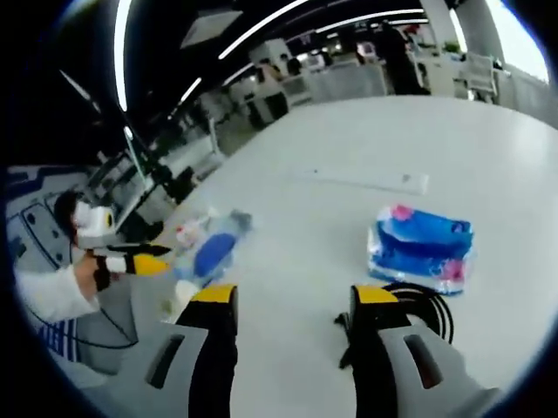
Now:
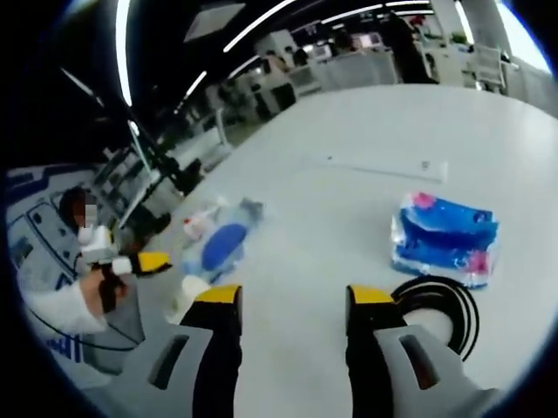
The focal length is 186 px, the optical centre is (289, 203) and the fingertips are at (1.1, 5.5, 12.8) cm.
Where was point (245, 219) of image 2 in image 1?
[234, 229]
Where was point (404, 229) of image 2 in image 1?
[380, 240]
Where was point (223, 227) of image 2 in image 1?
[214, 236]
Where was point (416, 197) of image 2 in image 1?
[394, 209]
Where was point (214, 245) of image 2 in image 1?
[205, 252]
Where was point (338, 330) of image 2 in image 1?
[324, 333]
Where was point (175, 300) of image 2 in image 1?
[169, 303]
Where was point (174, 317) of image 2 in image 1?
[168, 319]
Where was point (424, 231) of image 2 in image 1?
[398, 241]
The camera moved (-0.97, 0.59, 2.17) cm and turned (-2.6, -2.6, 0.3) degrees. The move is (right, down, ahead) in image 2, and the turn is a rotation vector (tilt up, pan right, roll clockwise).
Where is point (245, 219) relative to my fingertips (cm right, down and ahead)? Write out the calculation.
Match in image 1: (234, 229)
Lens distortion: small
With the camera's turn undone = (234, 229) rotated by (2.6, 2.6, -0.3) degrees = (243, 220)
Parallax in x = 243 - 245 = -2 px, too small to triangulate
Depth ≈ 34.6 cm
Right of the camera ≈ -8.5 cm
Down from the camera ≈ 3.2 cm
Offset = (right, down, depth) - fingertips = (-8.5, 3.2, 34.6) - (1.1, 5.5, 12.8) = (-9.6, -2.3, 21.8) cm
Would closing now pinch that exact spot? no
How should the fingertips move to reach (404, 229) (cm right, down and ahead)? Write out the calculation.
Match in image 1: (380, 240)
Lens distortion: too large to triangulate
Depth ≈ 18.2 cm
Right of the camera ≈ 13.1 cm
Down from the camera ≈ 3.0 cm
Offset = (right, down, depth) - fingertips = (13.1, 3.0, 18.2) - (1.1, 5.5, 12.8) = (12.0, -2.5, 5.4) cm
Would closing now pinch that exact spot? no
